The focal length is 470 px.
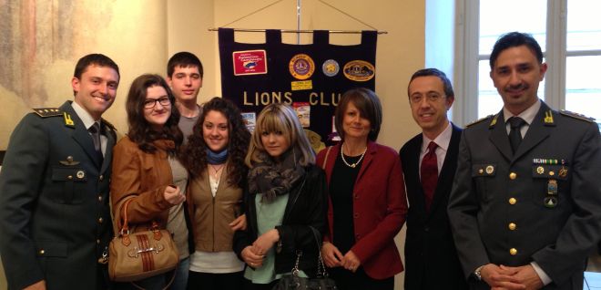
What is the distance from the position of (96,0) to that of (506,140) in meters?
2.27

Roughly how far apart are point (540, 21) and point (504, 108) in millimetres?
2880

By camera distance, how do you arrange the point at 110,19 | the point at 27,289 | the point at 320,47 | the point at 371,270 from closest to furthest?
the point at 27,289, the point at 371,270, the point at 110,19, the point at 320,47

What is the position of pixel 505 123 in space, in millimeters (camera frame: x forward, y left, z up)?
(1829, -795, 83)

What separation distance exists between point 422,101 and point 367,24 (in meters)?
1.92

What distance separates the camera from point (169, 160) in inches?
86.4

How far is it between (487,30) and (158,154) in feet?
11.1

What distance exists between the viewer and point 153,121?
7.13 ft

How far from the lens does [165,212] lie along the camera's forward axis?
2102 mm

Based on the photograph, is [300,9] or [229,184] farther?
[300,9]

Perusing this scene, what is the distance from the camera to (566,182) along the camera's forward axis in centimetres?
167

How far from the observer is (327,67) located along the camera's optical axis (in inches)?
139

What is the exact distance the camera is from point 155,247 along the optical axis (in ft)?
6.37

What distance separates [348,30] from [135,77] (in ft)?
5.79

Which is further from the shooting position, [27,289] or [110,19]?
[110,19]

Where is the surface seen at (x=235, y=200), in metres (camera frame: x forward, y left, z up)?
(2.24, 0.31, -0.26)

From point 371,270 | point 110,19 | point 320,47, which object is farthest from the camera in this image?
point 320,47

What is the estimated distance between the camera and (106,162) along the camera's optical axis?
204 centimetres

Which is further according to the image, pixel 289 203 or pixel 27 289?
pixel 289 203

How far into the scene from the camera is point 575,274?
5.49 ft

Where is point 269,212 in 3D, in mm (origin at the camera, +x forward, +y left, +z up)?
(2156, 139, -310)

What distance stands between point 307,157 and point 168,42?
6.19ft

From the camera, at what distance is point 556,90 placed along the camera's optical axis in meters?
4.18
